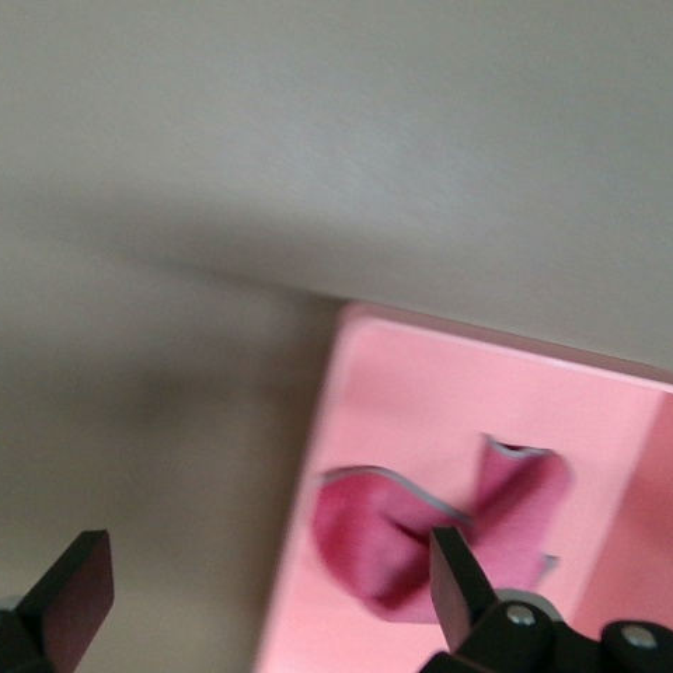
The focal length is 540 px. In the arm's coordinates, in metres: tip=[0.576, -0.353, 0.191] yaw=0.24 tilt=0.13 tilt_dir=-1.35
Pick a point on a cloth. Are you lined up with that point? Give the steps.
Cloth: pixel (397, 540)
Going straight down, the gripper lands at: (289, 358)
Error right in the picture: about 0.067 m
Error up in the picture: about -0.111 m
Picture right, in the arm's axes = (cos(yaw), sin(yaw)) = (cos(0.24), sin(0.24)) = (0.971, 0.238)
Picture up, in the arm's axes = (-sin(yaw), cos(yaw)) = (-0.238, 0.971)
Move = error right * picture right + error up * picture up = 0.067 * (0.971, 0.238) + (-0.111) * (-0.238, 0.971) = (0.091, -0.092) m
Goal = tip + move = (0.576, -0.353) + (0.091, -0.092) = (0.667, -0.445) m
Distance to move = sqrt(0.091^2 + (-0.092)^2) = 0.129 m
Lined up (within 0.02 m)? 0.129 >= 0.02, so no
